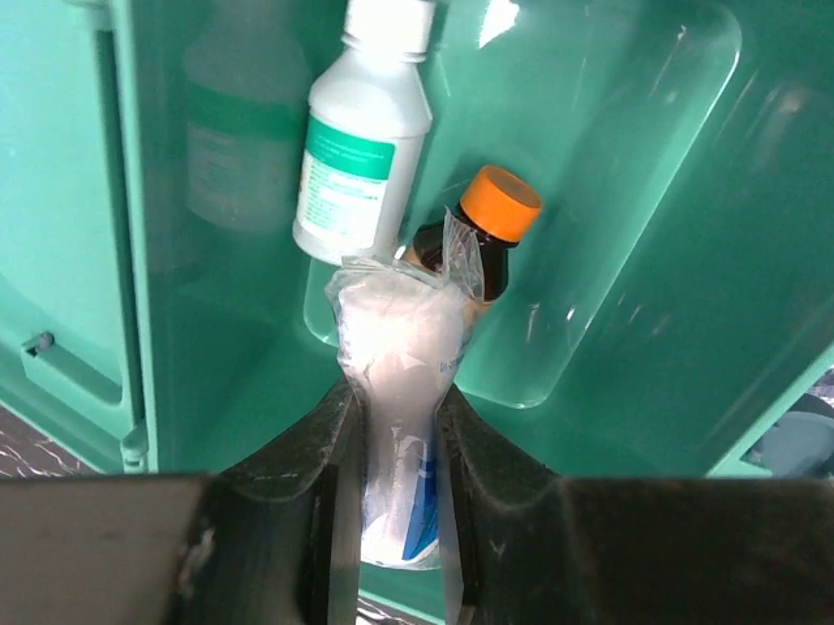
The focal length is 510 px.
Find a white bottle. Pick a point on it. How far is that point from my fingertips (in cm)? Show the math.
Where the fingertips would meet: at (401, 381), depth ≈ 14.9 cm
White bottle: at (369, 126), depth ≈ 17.6 cm
Ahead = object depth - fingertip depth = 17.6 - 14.9 = 2.7 cm
Right of the fingertips ≈ -1.1 cm
Down from the fingertips ≈ -8.4 cm
Total distance = √(ahead² + right² + down²) = √(2.7² + (-1.1)² + (-8.4)²) = 8.9 cm
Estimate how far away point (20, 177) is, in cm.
18.6
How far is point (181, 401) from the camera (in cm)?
18.1
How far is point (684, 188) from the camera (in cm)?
19.8
